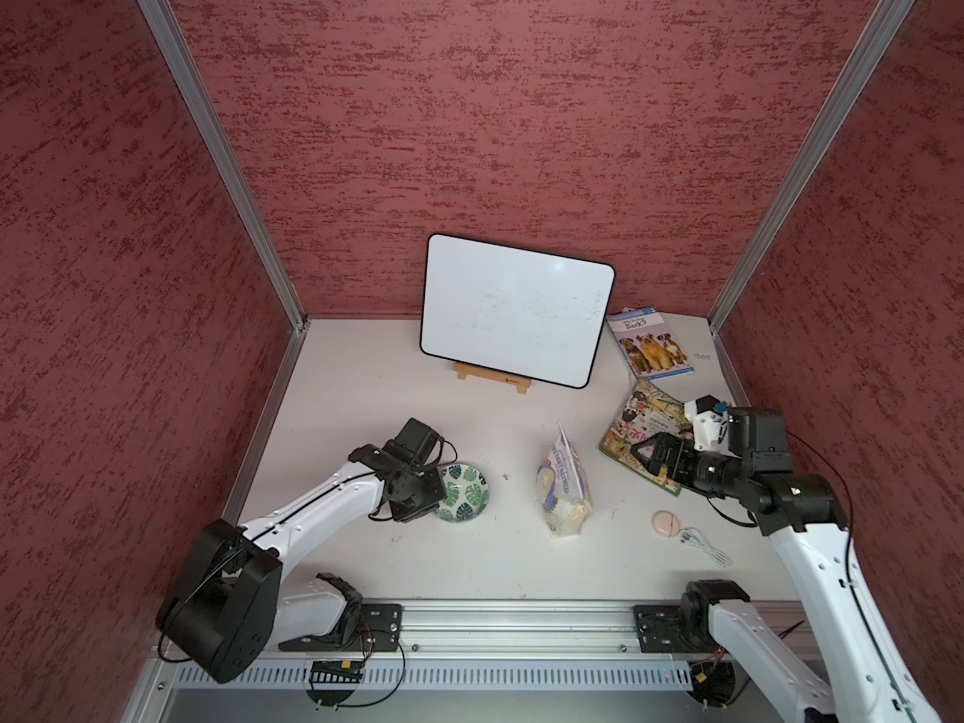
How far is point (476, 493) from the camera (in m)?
0.88
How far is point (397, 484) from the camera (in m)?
0.62
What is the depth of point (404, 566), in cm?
82.5
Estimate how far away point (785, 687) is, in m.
0.50
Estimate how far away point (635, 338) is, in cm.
116.1
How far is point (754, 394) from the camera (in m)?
1.10
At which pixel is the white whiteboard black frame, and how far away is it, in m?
(534, 318), 0.975 m
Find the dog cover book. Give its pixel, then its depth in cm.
(652, 352), 113.1 cm
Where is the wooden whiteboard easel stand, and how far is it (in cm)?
(523, 385), 105.1 cm
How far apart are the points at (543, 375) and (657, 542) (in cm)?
41.0
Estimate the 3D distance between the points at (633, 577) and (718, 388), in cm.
53.5
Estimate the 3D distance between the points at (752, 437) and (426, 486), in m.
0.50
